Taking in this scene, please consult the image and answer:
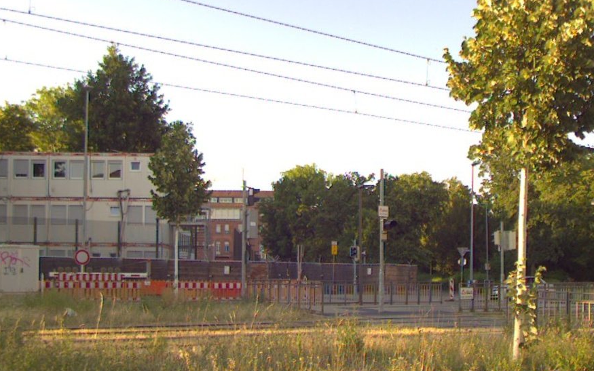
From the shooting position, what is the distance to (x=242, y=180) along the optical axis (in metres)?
29.7

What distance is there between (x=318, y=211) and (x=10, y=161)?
106ft

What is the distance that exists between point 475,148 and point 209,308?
11062mm

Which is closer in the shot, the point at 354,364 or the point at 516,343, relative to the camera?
the point at 354,364

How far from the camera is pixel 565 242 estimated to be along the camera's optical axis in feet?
211

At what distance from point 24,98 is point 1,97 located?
14.4 ft

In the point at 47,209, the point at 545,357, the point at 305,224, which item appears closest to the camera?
the point at 545,357

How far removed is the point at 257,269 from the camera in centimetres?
3957

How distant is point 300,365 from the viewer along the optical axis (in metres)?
7.95

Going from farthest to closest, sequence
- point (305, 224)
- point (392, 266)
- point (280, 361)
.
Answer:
point (305, 224), point (392, 266), point (280, 361)

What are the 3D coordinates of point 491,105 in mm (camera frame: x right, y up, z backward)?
(2740, 1074, -9645)

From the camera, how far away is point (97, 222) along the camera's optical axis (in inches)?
1683

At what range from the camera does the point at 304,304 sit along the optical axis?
20311 millimetres

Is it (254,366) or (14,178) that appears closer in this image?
(254,366)

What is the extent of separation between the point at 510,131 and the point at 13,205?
39.8m

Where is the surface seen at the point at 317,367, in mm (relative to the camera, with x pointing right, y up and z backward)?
(242, -2079, -7784)

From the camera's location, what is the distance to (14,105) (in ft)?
216

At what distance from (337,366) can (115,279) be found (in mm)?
24779

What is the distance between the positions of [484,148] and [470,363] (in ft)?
11.1

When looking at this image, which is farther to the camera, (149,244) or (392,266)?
(392,266)

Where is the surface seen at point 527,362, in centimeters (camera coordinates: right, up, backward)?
(288, -213, -822)

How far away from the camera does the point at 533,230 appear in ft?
208

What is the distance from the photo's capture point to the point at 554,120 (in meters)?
9.03
